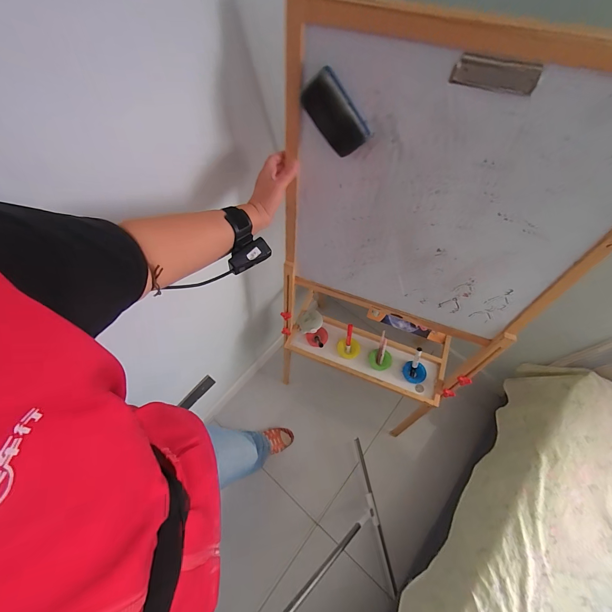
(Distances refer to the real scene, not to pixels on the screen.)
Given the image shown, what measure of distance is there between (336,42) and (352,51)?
2.4 cm

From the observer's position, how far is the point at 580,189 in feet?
1.36

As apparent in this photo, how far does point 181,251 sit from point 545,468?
996 millimetres

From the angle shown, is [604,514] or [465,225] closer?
[465,225]

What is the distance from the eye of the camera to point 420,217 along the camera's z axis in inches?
20.79

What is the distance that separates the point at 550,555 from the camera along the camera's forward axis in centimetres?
68.4

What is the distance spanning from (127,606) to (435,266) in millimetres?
611

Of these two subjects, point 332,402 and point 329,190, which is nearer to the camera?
point 329,190

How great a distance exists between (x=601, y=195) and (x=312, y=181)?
1.375 ft

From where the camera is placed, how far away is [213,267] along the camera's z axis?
0.47 m

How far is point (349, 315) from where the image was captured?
1.41 meters

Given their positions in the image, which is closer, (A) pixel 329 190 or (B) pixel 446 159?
(B) pixel 446 159

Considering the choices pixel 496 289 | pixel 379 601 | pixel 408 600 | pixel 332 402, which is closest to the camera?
pixel 496 289

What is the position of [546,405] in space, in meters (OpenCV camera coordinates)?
(0.734, 0.304, 0.911)

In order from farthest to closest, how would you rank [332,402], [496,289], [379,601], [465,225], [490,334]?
[332,402]
[379,601]
[490,334]
[496,289]
[465,225]

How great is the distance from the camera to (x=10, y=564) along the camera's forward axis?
156 millimetres

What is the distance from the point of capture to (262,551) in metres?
1.12

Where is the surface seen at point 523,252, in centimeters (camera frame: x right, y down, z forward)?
(36.9, -9.1, 50.8)

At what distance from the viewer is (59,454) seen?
19.3 cm

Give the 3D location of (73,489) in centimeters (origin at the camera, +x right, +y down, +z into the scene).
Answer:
(-15.4, 12.1, 19.8)

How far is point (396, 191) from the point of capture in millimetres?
502

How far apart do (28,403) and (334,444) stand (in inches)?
53.05

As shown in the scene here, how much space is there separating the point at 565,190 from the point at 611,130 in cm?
7.9
